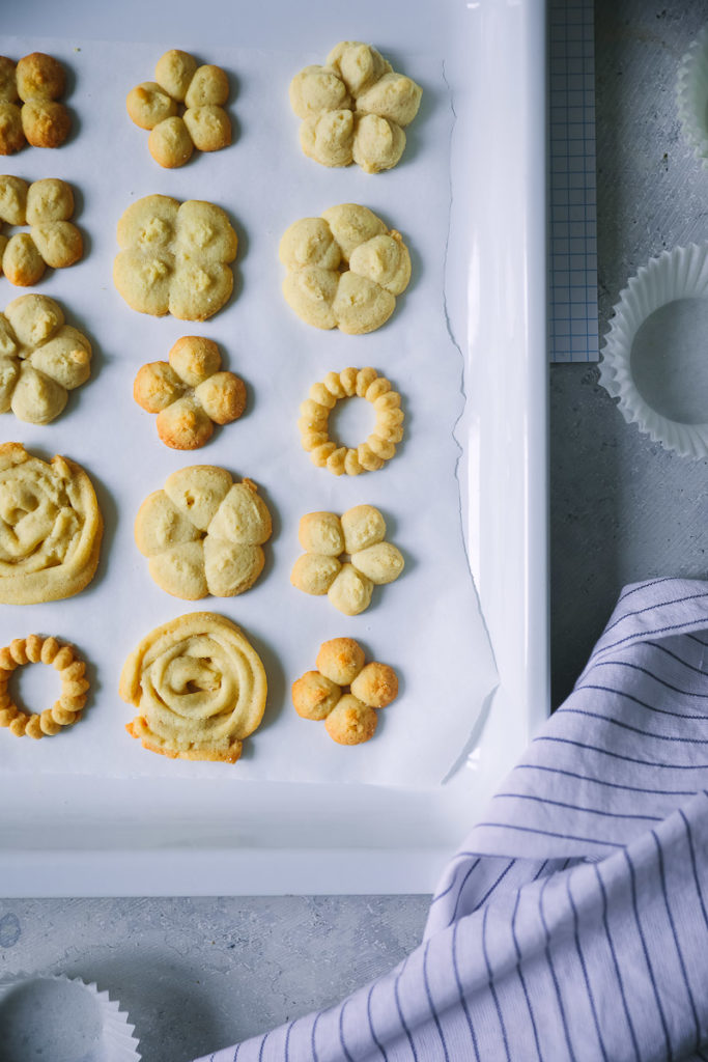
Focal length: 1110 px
Prompt: What width must the gripper clear to close on the ring-shaped cookie located at (376, 439) in centimeters?
Response: 4.2

Prompt: teleop here, will the spiral swirl cookie located at (194, 689) fit between the pads at 2.3 cm open? (Y/N)
Response: N

Prompt: How much is the width of the flower-shaped cookie located at (204, 533) in centimeters?
Response: 5.3

Prompt: How long would a straight line from the flower-shaped cookie located at (204, 533) to the spiral swirl cookie located at (194, 689) be in centimeters?
Response: 6.1

